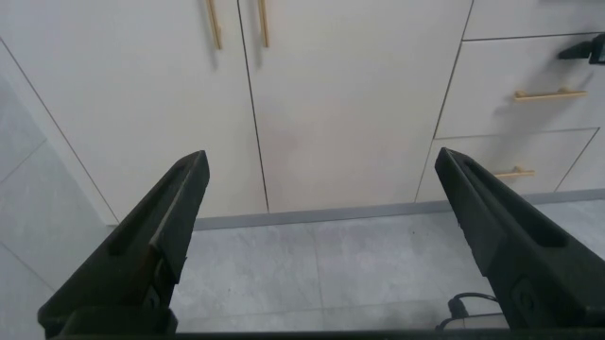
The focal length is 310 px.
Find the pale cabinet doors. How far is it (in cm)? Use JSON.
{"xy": [350, 104], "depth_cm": 62.2}
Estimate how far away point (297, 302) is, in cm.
73.9
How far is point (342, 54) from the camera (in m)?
0.552
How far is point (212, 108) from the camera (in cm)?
59.9
